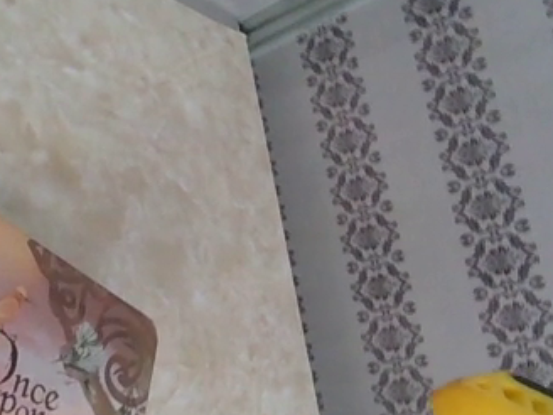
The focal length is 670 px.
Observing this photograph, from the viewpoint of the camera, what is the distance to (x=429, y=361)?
2.484ft

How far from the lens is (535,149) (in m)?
0.73

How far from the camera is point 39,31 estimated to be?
520 mm

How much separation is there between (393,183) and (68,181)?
41.9 cm

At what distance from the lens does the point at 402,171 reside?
31.34 inches

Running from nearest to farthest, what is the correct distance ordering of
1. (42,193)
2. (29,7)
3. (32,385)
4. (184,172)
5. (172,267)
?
(32,385) < (42,193) < (29,7) < (172,267) < (184,172)

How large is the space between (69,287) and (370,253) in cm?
50.0

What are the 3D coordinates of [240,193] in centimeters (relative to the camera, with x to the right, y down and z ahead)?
(-4.0, -1.5, 72.1)

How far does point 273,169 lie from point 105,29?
32.8 centimetres

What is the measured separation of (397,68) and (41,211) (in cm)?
49.0

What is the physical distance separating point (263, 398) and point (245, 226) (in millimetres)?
179

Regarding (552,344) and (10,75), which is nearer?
(10,75)

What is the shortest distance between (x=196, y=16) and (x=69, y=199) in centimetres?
33.2

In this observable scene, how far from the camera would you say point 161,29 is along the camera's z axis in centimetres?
67.6

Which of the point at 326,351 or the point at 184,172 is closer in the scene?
the point at 184,172

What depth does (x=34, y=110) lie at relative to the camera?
0.49 meters

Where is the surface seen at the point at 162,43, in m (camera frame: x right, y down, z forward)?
(-0.115, -0.165, 0.672)

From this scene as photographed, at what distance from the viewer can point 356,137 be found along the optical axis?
0.83m

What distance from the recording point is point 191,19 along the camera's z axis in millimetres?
734

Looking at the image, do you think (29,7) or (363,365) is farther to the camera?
(363,365)

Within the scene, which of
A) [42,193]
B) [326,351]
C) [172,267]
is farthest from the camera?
[326,351]

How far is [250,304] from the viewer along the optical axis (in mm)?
676

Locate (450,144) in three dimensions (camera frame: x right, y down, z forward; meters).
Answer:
(0.187, -0.067, 0.773)
